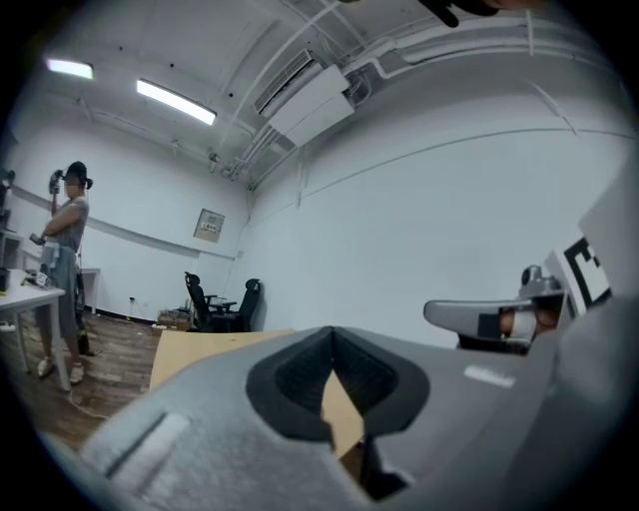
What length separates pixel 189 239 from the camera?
79.82 inches

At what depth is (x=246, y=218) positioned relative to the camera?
276.4cm

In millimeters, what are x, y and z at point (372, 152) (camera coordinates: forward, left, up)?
(1110, -421, 876)

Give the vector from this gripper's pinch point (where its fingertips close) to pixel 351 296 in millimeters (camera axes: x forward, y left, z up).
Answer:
(836, -176, -222)

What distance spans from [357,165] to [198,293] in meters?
2.315

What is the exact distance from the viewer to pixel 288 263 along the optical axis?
1.509 metres

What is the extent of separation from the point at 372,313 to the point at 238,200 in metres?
3.029

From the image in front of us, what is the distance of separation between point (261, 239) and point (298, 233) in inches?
34.59

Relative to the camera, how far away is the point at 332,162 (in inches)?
57.36

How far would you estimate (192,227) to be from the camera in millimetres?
2061

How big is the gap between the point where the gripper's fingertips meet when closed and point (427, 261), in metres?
0.789

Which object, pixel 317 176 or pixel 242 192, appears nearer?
pixel 317 176

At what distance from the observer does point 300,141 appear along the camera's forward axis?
1.531 m

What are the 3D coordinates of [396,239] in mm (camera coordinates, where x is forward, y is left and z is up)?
(835, -432, 92)

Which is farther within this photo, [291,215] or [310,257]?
[291,215]

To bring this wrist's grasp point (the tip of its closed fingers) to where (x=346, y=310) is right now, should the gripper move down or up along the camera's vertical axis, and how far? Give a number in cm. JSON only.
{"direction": "down", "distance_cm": 31.5}

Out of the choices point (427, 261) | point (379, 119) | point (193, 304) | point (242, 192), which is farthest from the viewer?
point (242, 192)

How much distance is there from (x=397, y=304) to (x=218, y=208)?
3064 millimetres

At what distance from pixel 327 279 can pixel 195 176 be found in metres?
2.952

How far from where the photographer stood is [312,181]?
164.4 centimetres

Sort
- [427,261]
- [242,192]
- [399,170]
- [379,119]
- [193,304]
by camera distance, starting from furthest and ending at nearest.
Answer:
[242,192] → [193,304] → [379,119] → [399,170] → [427,261]

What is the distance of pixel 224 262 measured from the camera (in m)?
2.460

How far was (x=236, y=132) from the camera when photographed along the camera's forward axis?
1.720 m

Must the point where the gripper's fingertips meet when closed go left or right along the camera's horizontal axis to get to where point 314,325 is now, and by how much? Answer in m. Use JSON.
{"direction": "left", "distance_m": 0.081}

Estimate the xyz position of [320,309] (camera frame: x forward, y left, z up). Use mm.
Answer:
(1090, 19, -416)

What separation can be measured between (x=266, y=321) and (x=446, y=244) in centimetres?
176.2

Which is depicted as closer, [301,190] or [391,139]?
[391,139]
